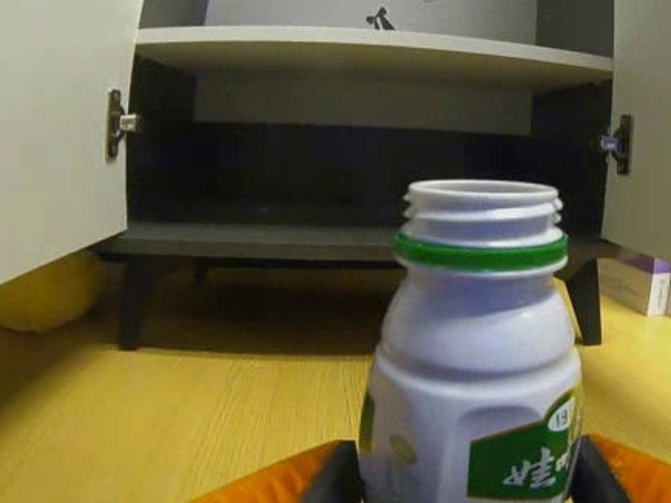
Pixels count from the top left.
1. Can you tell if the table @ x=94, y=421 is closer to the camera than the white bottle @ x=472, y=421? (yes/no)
No.
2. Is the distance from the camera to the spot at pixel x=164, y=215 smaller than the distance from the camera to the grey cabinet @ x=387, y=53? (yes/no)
No.
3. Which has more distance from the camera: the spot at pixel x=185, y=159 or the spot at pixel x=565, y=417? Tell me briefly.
The spot at pixel x=185, y=159 is further.
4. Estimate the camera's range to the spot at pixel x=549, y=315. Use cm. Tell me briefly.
Looks like 10.1 cm.
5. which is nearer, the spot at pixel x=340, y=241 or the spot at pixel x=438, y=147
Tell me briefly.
The nearer one is the spot at pixel x=340, y=241.
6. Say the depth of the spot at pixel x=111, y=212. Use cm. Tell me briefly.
The spot at pixel x=111, y=212 sits about 40.6 cm away.
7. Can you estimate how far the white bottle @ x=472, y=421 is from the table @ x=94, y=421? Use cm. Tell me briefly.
roughly 36.1 cm
